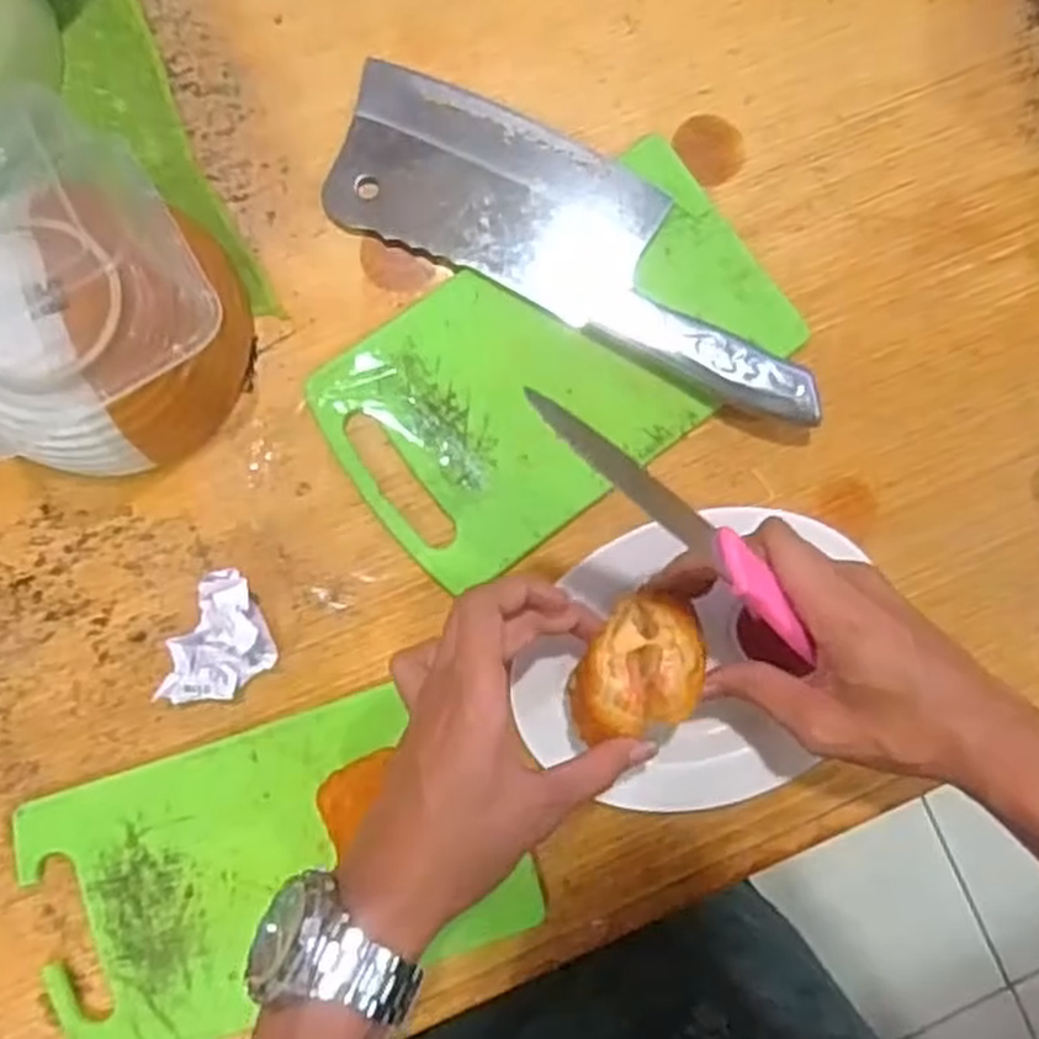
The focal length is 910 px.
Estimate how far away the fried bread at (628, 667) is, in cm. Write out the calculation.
Edges: (642, 589), (643, 741)
Real size ~ 6.8 cm
Size in the image = sqrt((643 - 642)**2 + (741 - 589)**2) = 152 px
Distance from the camera = focal length * real size / size in the image = 910 * 6.8 / 152 = 40.7 cm
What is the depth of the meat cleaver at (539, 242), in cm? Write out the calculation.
Edges: (330, 167), (820, 395)
Real size ~ 27.7 cm
Size in the image = sqrt((820 - 330)**2 + (395 - 167)**2) = 540 px
Distance from the camera = focal length * real size / size in the image = 910 * 27.7 / 540 = 46.7 cm
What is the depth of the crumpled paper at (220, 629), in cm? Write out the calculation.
Edges: (217, 570), (217, 702)
Real size ~ 6.4 cm
Size in the image = 702 - 570 = 132 px
Distance from the camera = focal length * real size / size in the image = 910 * 6.4 / 132 = 44.1 cm
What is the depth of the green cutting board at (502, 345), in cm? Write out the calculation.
Edges: (367, 505), (733, 229)
Real size ~ 23.7 cm
Size in the image = sqrt((733 - 367)**2 + (505 - 229)**2) = 458 px
Distance from the camera = focal length * real size / size in the image = 910 * 23.7 / 458 = 47.1 cm
